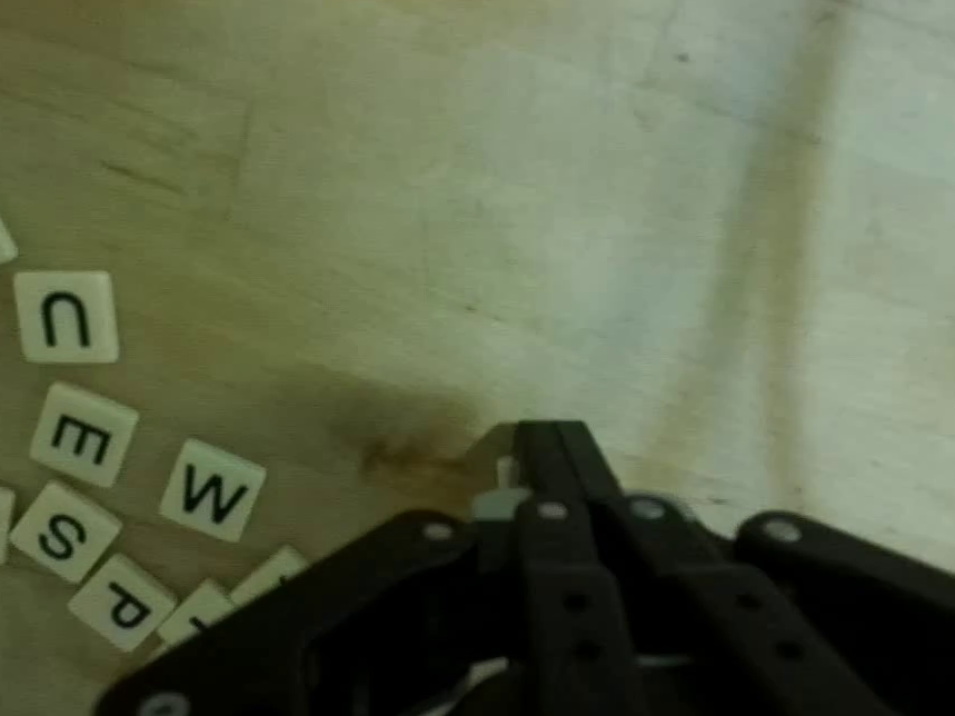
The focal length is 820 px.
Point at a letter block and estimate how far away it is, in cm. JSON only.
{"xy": [123, 603], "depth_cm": 18.7}
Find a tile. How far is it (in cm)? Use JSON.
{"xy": [85, 430], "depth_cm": 17.3}
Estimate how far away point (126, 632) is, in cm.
19.0
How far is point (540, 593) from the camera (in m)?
0.098
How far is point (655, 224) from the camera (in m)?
0.159
